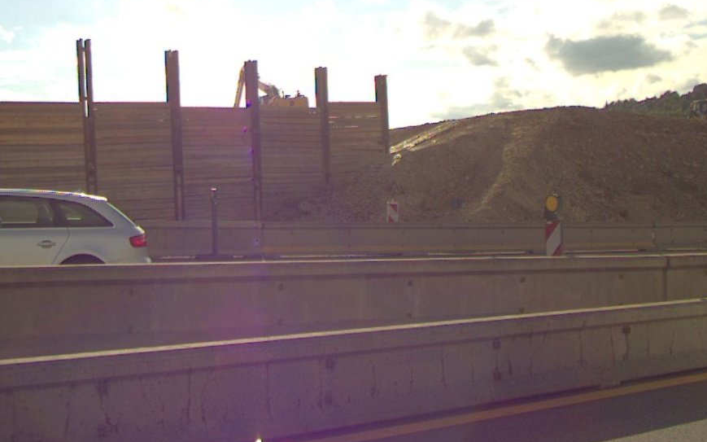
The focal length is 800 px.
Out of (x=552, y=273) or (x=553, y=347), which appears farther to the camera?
(x=552, y=273)

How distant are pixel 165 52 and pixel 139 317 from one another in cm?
2051

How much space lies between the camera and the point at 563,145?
108 ft

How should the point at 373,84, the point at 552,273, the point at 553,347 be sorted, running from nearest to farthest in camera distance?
the point at 553,347 < the point at 552,273 < the point at 373,84

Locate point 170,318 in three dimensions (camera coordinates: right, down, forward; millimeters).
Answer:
(-1703, 868, 7308)

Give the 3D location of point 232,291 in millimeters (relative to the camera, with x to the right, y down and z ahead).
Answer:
(-1170, 652, 7606)

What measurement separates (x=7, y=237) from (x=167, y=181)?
1778 cm

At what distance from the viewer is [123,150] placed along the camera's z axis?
2535 cm

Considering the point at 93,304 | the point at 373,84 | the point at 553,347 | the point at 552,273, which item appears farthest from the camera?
the point at 373,84

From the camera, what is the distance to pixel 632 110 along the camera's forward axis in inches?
1611

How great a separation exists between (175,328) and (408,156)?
69.3ft

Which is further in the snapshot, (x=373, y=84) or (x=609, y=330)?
(x=373, y=84)

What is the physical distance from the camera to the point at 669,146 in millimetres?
37287

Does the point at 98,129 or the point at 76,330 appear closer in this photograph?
the point at 76,330

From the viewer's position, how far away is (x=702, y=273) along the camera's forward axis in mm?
10954

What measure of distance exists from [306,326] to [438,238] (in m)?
12.9

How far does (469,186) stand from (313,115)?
6568 mm

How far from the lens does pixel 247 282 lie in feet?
25.2

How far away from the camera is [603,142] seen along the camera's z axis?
34.6m

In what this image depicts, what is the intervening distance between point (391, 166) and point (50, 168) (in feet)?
36.8

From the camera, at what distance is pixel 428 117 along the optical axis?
41469 mm

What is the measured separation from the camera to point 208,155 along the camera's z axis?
27455mm

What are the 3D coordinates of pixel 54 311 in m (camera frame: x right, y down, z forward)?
(-2.60, 0.76, 6.75)
